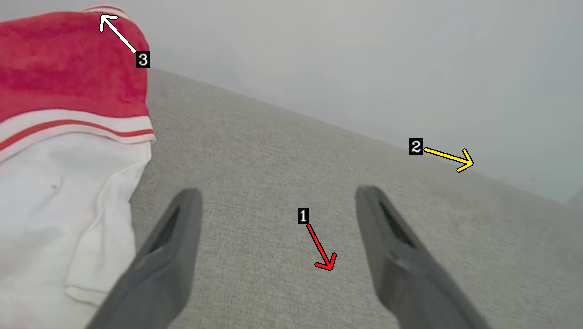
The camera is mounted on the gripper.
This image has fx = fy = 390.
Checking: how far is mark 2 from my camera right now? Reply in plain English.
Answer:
The estimated depth of mark 2 from the camera is 69.2 cm.
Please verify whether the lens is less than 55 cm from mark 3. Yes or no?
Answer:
Yes.
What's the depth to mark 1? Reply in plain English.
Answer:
The distance from the camera to mark 1 comes out to 27.5 cm.
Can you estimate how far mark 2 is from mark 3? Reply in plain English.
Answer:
Measured in 3D, the distance from mark 3 to mark 2 is 63.9 cm.
